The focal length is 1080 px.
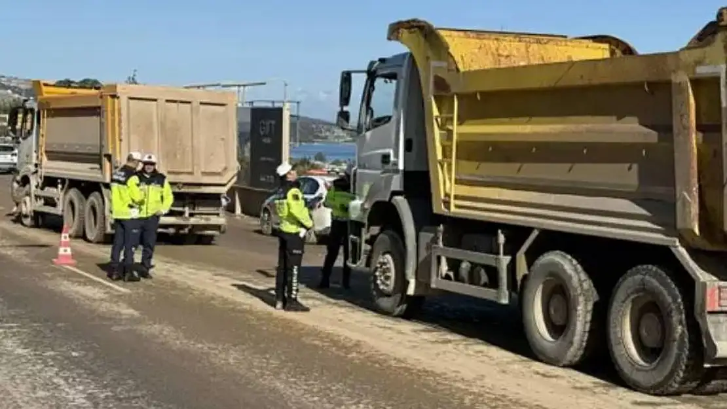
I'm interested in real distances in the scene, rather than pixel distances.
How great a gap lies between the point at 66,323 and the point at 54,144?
495 inches

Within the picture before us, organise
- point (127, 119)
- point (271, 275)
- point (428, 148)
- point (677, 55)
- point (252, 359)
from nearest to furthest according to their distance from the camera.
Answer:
point (677, 55) < point (252, 359) < point (428, 148) < point (271, 275) < point (127, 119)

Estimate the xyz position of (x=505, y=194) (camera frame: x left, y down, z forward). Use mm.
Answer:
(-1292, -89, 9797)

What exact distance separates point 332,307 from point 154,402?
506 centimetres

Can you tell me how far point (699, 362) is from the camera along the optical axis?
7.71 m

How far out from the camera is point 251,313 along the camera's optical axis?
1152 cm

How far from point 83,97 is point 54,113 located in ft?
7.30

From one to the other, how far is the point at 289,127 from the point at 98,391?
20068 millimetres

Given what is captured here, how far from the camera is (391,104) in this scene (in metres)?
11.7

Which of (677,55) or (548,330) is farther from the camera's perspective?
(548,330)

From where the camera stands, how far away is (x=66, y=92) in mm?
23391

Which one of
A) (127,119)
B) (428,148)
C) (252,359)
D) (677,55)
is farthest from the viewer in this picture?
(127,119)

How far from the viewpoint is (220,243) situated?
2066 cm

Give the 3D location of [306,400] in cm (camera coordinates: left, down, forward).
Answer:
(39, 136, 749)

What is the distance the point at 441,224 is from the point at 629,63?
3.37 meters

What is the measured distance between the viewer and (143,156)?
1764cm

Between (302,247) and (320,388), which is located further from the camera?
(302,247)

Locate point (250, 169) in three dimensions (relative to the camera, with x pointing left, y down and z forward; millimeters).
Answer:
(2974, -914, 28312)

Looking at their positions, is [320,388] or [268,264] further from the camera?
[268,264]

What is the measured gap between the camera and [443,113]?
34.9ft

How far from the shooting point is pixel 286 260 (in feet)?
38.9

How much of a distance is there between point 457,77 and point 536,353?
2782 millimetres

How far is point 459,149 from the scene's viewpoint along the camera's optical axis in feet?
34.4
